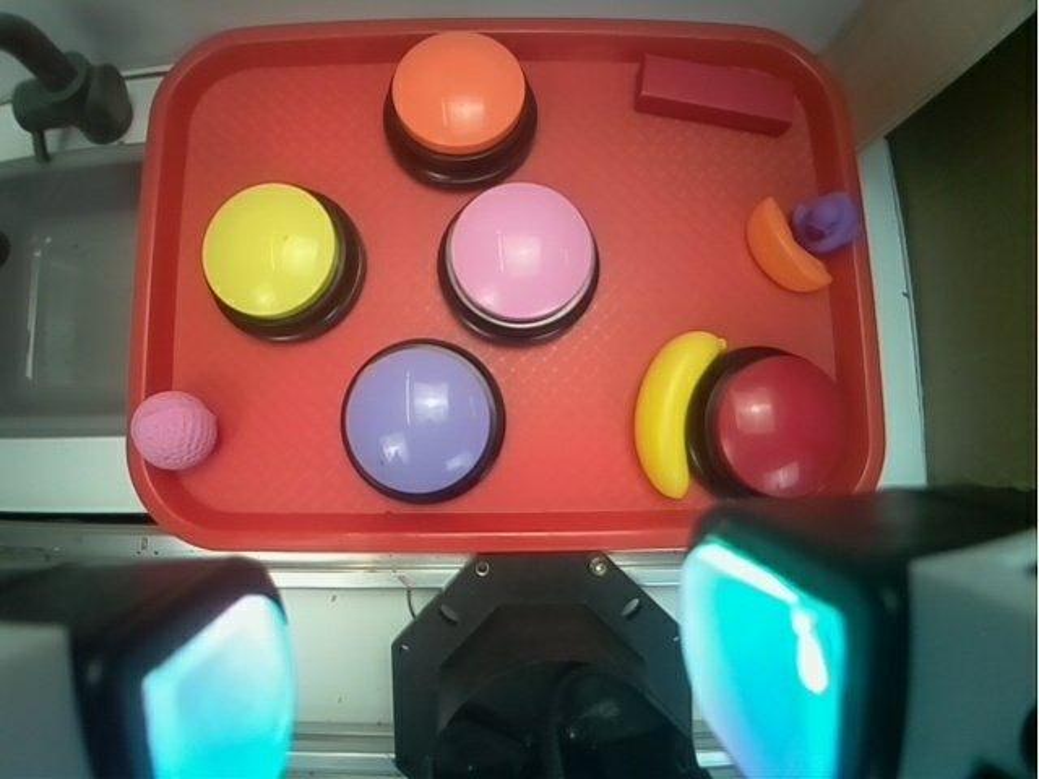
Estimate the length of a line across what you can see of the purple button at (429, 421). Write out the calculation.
True size ≈ 7.6 cm
Edges: (343, 421), (500, 421)
Size in pixels = 500 - 343 = 157 px
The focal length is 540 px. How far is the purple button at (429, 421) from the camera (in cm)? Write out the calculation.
Depth = focal length × true size / size in pixels = 540 × 7.6 / 157 = 26.1 cm
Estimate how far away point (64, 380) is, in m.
0.293
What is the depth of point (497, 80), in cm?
27.4
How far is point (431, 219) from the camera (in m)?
0.299
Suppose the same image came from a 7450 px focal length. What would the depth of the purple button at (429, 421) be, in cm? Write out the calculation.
Depth = focal length × true size / size in pixels = 7450 × 7.6 / 157 = 360.6 cm
